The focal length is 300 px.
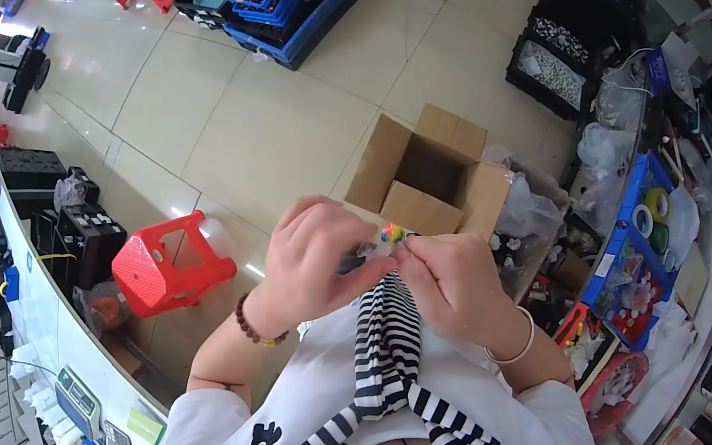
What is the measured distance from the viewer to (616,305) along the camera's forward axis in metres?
0.684

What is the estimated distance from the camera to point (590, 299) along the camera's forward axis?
64.7 centimetres

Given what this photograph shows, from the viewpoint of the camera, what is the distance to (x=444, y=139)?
98.5cm

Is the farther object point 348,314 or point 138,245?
point 138,245

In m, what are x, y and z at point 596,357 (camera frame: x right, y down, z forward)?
(0.812, 0.431, 0.673)

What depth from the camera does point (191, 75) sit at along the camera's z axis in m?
1.363

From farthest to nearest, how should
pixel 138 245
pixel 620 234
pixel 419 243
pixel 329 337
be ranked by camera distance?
pixel 138 245 → pixel 620 234 → pixel 329 337 → pixel 419 243

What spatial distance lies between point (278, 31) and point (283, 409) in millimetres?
1467

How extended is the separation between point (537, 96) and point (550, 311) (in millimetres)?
1106

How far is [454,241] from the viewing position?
0.201 meters

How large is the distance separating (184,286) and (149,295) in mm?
163

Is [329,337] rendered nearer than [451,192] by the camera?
Yes

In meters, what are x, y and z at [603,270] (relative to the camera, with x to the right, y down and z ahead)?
(0.741, 0.130, 0.651)

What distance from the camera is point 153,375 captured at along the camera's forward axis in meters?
1.361

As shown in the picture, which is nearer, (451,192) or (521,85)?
(451,192)

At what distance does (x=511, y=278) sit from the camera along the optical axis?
1.147 m

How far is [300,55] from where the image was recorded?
50.01 inches

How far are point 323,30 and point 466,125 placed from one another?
0.853 metres

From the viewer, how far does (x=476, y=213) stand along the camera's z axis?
953mm

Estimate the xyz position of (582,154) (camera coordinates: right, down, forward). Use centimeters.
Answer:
(104.6, -32.5, 105.9)

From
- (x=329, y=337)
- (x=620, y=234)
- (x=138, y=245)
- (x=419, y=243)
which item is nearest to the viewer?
(x=419, y=243)

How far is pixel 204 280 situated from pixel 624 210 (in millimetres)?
1616

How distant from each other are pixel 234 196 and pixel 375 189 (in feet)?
2.656
